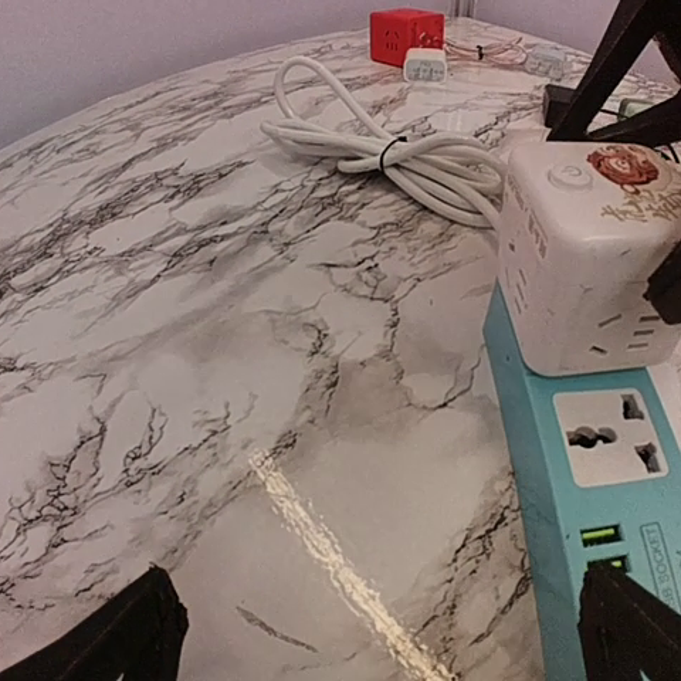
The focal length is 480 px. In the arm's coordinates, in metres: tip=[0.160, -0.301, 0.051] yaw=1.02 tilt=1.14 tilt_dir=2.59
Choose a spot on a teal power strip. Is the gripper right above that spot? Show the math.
Teal power strip: at (641, 525)
Spot straight below the gripper: (379, 627)
Gap right in the image: about 0.074 m
Gap up in the image: about 0.016 m
Image right, in the arm's axes = (cos(yaw), sin(yaw)) = (cos(1.02), sin(1.02)) = (0.523, 0.852)
Image up, in the arm's axes = (-sin(yaw), cos(yaw)) = (-0.852, 0.523)
Move = gap right * image right + gap up * image up = 0.074 * (0.523, 0.852) + 0.016 * (-0.852, 0.523) = (0.025, 0.071) m
Target = tip + move = (0.160, -0.301) + (0.025, 0.071) = (0.185, -0.230) m
Distance to move = sqrt(0.025^2 + 0.071^2) = 0.075 m
Lined up (within 0.02 m)? 0.075 >= 0.02, so no
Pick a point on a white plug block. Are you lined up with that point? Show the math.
White plug block: at (595, 213)
Spot straight below the gripper: (379, 627)
Gap right in the image: about 0.056 m
Gap up in the image: about 0.079 m
Image right, in the arm's axes = (cos(yaw), sin(yaw)) = (cos(1.02), sin(1.02)) = (0.523, 0.852)
Image up, in the arm's axes = (-sin(yaw), cos(yaw)) = (-0.852, 0.523)
Move = gap right * image right + gap up * image up = 0.056 * (0.523, 0.852) + 0.079 * (-0.852, 0.523) = (-0.038, 0.089) m
Target = tip + move = (0.160, -0.301) + (-0.038, 0.089) = (0.122, -0.212) m
Distance to move = sqrt((-0.038)^2 + 0.089^2) = 0.097 m
Lined up (within 0.02 m)? 0.097 >= 0.02, so no
